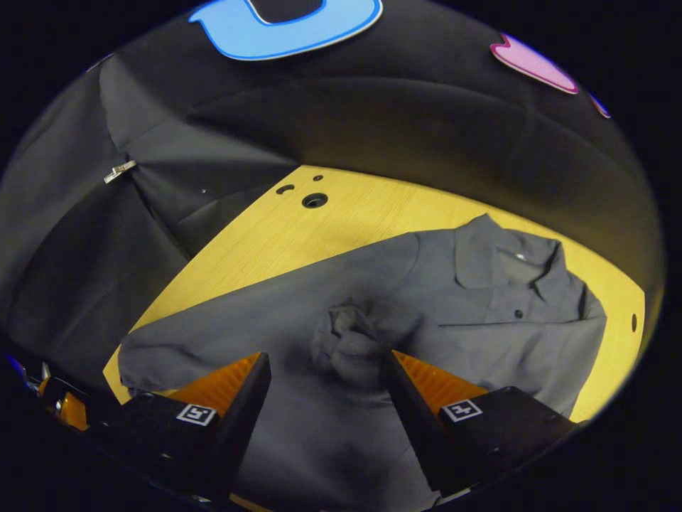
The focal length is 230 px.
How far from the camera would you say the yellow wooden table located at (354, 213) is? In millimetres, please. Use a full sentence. The distance between the lens and the yellow wooden table located at (354, 213) is 422 mm.
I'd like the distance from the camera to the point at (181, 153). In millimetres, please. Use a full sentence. The point at (181, 153) lies at roughly 468 mm from the camera.
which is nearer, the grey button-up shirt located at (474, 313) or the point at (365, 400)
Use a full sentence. Out of the grey button-up shirt located at (474, 313) and the point at (365, 400), closest to the camera is the point at (365, 400).
